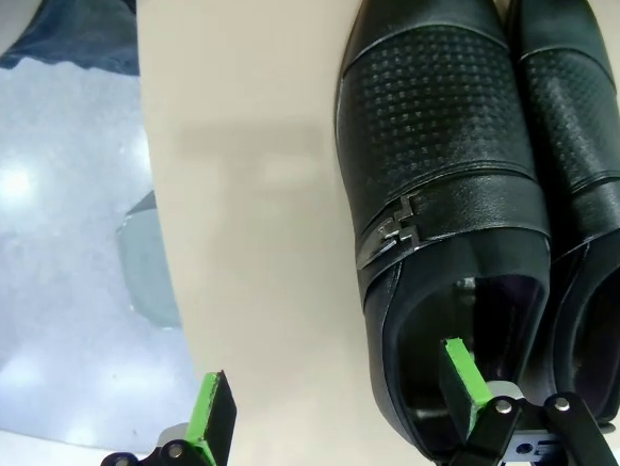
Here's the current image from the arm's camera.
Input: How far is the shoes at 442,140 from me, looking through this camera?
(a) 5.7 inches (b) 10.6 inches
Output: (a) 5.7 inches
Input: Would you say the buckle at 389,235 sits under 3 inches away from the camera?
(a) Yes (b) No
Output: (b) No
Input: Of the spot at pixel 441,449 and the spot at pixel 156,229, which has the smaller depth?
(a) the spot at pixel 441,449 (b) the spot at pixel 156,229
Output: (a) the spot at pixel 441,449
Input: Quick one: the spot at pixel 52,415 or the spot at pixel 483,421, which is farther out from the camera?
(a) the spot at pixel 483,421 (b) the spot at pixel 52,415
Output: (b) the spot at pixel 52,415
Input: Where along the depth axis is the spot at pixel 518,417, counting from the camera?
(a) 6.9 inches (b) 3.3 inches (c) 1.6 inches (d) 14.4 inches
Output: (b) 3.3 inches
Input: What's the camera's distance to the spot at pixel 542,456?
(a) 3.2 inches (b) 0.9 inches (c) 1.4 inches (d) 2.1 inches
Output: (a) 3.2 inches
